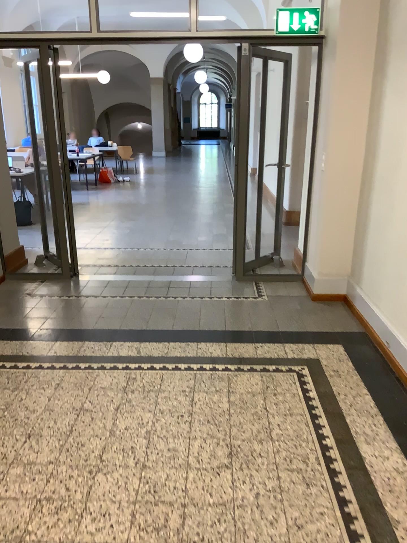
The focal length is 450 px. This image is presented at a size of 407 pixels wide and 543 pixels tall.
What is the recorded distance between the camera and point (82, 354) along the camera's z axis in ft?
9.96

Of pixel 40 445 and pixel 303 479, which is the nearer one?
pixel 303 479

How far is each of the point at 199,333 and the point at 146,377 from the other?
0.68 m

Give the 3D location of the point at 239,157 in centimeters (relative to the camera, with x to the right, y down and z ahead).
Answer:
(33, -98, 408)

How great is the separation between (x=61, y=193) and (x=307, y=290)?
2.63 metres

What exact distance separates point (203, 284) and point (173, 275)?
38 centimetres

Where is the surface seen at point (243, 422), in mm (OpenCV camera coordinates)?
(215, 819, 2363)

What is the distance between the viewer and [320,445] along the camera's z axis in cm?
218

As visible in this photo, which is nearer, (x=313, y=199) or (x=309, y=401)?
(x=309, y=401)

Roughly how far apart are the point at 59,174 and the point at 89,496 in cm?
336

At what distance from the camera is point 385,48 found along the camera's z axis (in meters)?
3.09

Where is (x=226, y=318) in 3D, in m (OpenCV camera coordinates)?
(0.19, 0.42, 3.57)

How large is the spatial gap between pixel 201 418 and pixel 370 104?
2.57m

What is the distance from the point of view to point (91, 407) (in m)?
2.47

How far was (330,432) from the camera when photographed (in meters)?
2.27

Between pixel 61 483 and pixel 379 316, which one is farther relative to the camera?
pixel 379 316

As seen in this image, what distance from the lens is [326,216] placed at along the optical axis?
3758 mm

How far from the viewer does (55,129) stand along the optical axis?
418 centimetres

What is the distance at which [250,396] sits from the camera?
2576mm

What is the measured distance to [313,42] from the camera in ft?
12.8

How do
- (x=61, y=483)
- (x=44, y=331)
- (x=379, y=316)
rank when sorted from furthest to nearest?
(x=44, y=331)
(x=379, y=316)
(x=61, y=483)

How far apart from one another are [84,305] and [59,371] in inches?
40.7

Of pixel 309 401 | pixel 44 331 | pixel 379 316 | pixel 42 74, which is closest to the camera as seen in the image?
pixel 309 401
